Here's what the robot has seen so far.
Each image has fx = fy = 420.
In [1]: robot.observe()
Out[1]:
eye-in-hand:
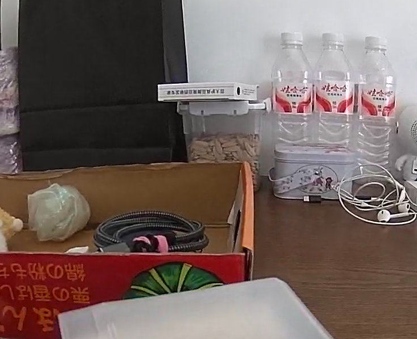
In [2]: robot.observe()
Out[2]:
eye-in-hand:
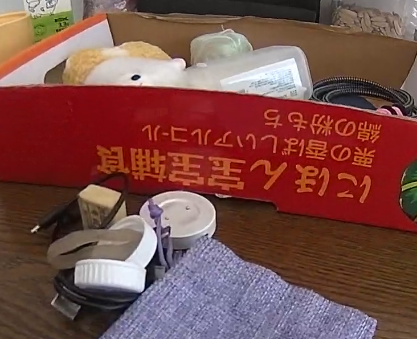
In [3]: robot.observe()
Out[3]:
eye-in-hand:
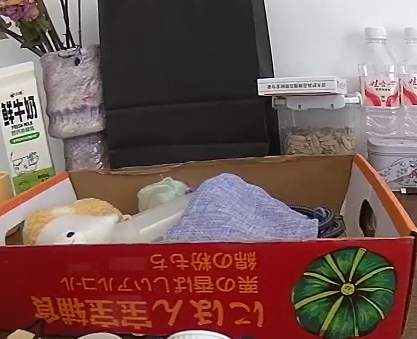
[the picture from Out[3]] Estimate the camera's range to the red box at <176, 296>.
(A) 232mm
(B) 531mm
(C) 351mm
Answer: A
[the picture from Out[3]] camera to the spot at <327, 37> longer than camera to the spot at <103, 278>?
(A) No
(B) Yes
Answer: B
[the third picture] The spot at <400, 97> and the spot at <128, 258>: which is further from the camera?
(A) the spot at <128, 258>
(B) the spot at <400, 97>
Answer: B
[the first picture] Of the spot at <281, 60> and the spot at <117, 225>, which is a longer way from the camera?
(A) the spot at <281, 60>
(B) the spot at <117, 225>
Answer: A
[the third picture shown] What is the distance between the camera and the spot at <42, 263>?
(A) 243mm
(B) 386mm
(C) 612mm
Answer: A
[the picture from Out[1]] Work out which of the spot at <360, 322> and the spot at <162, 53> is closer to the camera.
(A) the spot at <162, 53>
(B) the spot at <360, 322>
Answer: B
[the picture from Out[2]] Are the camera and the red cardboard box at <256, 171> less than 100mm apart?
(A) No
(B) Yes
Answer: A
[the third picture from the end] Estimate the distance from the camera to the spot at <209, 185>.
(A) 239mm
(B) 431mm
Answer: B
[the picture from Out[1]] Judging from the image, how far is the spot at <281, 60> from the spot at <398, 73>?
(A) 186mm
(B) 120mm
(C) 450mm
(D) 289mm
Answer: A
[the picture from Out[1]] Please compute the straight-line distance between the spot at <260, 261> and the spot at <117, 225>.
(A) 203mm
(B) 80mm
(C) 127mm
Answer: C
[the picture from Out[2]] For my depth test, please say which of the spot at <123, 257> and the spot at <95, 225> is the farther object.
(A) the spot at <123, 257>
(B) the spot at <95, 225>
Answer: B
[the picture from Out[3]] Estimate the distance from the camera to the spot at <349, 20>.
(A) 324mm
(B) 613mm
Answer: B
